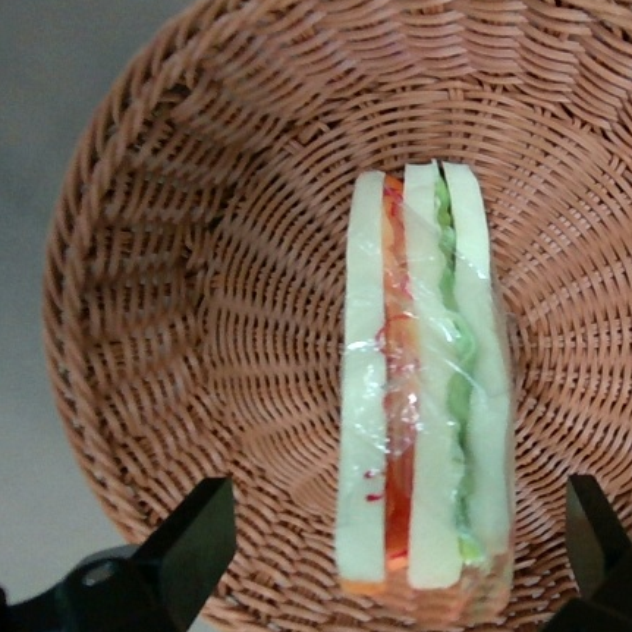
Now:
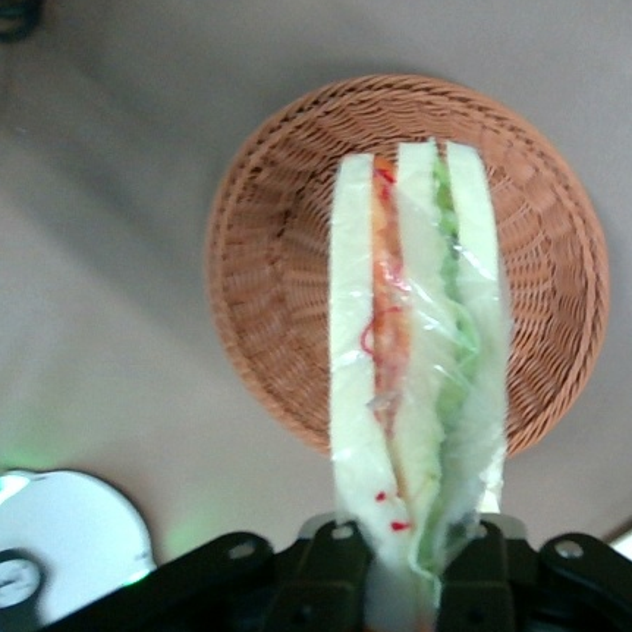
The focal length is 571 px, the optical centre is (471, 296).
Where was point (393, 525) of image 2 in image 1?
moved
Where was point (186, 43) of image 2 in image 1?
out of view
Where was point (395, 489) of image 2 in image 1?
moved
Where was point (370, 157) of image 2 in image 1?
moved
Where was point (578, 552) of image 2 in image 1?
on the gripper
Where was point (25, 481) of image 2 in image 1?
out of view
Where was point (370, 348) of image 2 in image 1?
moved
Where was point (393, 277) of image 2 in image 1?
moved
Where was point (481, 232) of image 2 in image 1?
moved
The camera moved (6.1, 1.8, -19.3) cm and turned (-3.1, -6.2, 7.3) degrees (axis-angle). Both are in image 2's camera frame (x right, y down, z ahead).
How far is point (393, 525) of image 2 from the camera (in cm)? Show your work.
In image 1: it moved, so can't triangulate
Depth by eye ≈ 12.2 cm
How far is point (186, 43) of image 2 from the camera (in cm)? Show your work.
In image 1: out of view, so can't triangulate
Depth by eye ≈ 42.7 cm
